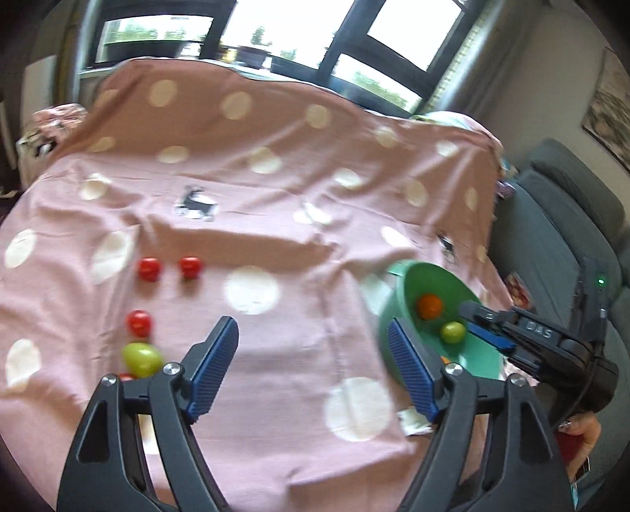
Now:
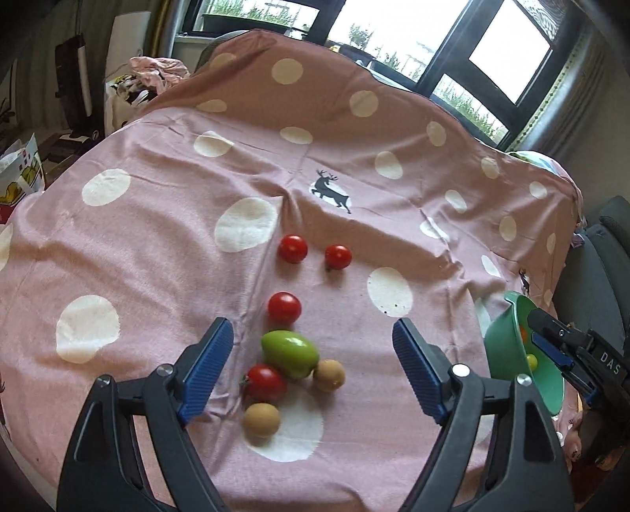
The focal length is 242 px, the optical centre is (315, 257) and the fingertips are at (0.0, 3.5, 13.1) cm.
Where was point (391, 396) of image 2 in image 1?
[253, 393]
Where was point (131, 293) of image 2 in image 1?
[43, 332]
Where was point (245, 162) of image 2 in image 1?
[117, 197]
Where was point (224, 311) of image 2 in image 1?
[94, 333]
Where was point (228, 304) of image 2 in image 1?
[95, 327]
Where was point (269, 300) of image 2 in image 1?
[127, 319]
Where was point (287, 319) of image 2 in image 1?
[142, 333]
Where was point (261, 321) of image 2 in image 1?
[124, 337]
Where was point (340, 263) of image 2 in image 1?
[193, 273]
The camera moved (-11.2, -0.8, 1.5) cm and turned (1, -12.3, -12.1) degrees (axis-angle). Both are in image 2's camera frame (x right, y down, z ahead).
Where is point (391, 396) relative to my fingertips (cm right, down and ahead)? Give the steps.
In image 1: (253, 393)
Lens distortion: too large to triangulate
Depth ≈ 19.1 cm
Right of the camera ≈ 7.0 cm
Down from the camera ≈ 12.9 cm
From the fingertips = (right, down, depth) - fingertips = (7.0, 12.9, 19.1) - (0.0, 3.5, 13.1) = (7.0, 9.4, 6.0) cm
Between the fingers? no
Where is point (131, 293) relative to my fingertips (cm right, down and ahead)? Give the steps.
In image 1: (43, 332)
Lens distortion: large, but it has little effect on this depth
Without the rotation = (43, 332) rotated by (-1, 12.3, 12.1) degrees = (131, 279)
Parallax in y = 279 - 293 = -14 px
Pixels from centre = 279 - 257 = 22 px
Depth = (focal length · move down - pixels from centre · move ahead) / parallax = (242 · (-0.8) - 22 · 1.5) / (-14) = (-193.6 - 33) / (-14) = -226.6 / (-14) = 16.2 cm
Right of the camera ≈ -15.9 cm
Down from the camera ≈ 3.1 cm
From the fingertips = (right, down, depth) - fingertips = (-15.9, 3.1, 16.2) - (0.0, 3.5, 13.1) = (-15.9, -0.4, 3.1) cm
Between the fingers? no
